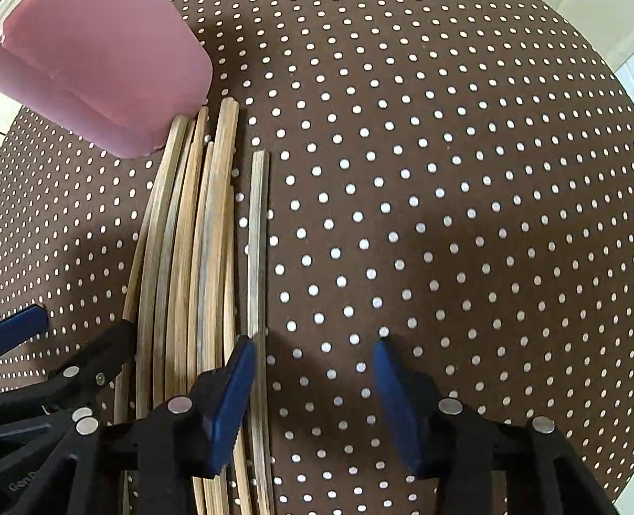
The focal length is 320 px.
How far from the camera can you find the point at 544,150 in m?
0.12

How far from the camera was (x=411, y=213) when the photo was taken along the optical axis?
12.5 cm

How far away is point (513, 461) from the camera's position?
0.196 ft

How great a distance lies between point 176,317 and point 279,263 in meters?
0.05

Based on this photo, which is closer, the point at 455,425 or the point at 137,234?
the point at 455,425

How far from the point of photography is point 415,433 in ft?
0.23

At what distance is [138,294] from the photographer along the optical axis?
0.453 ft

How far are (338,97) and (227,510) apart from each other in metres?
0.20

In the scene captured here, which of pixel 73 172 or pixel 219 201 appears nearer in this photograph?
pixel 219 201

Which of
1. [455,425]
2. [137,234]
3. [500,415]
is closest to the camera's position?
[455,425]

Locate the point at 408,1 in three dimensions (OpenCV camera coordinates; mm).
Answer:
(52, -145, 135)

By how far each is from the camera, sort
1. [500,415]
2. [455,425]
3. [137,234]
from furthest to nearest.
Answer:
[137,234], [500,415], [455,425]

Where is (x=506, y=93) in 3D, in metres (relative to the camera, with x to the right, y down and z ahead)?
(0.092, -0.080, 0.123)

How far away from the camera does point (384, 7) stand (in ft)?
0.45

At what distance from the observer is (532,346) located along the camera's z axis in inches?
4.40

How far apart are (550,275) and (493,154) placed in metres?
0.06

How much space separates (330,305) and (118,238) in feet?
0.37

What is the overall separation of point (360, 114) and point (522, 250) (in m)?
0.09

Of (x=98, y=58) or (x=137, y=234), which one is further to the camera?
(x=137, y=234)

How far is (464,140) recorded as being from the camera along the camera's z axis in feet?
0.41

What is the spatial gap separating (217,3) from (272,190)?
0.480ft

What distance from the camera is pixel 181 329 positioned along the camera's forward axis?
129 millimetres

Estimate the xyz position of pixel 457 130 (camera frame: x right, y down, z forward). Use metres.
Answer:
(0.062, -0.056, 0.125)
